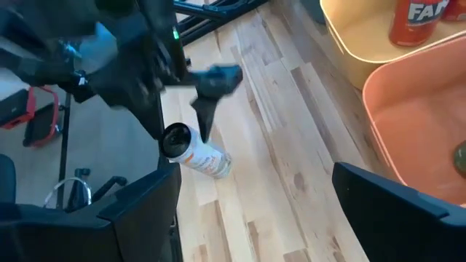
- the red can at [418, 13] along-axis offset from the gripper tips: 0.292 m.
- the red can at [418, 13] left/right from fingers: 0.256 m to the right.
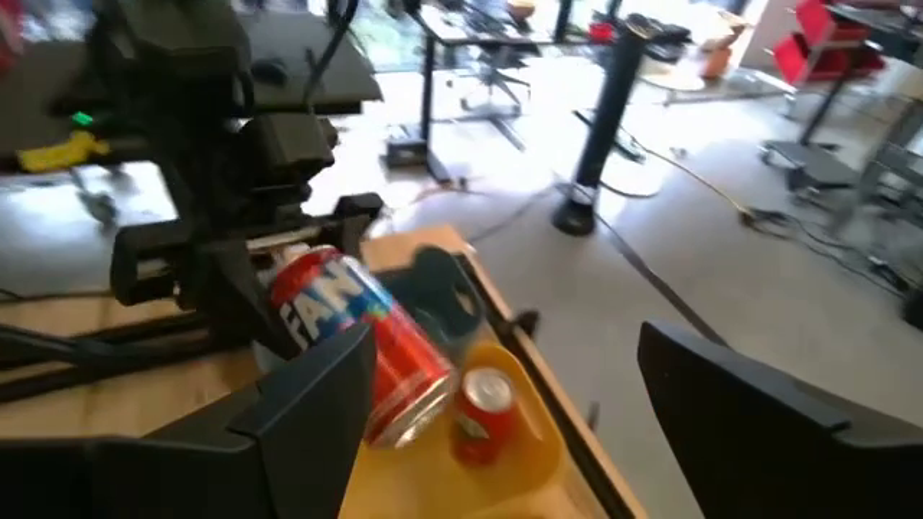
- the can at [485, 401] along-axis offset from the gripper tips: 0.313 m.
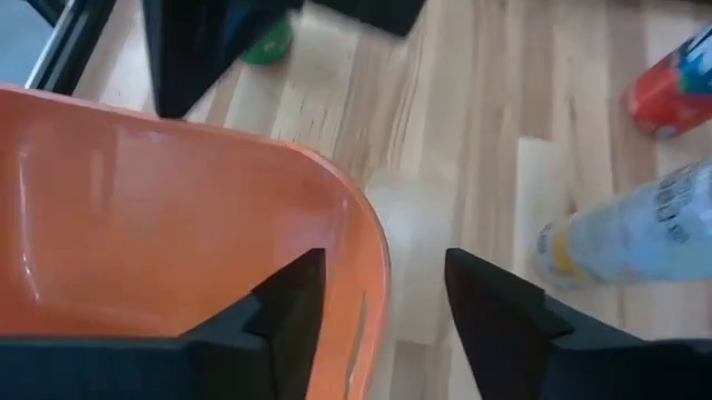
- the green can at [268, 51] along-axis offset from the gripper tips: 0.256 m.
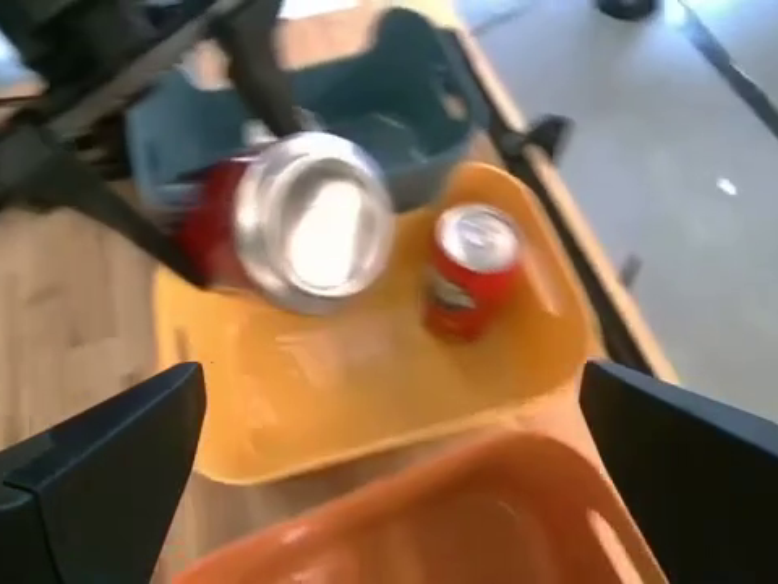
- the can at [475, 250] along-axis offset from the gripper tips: 0.245 m.
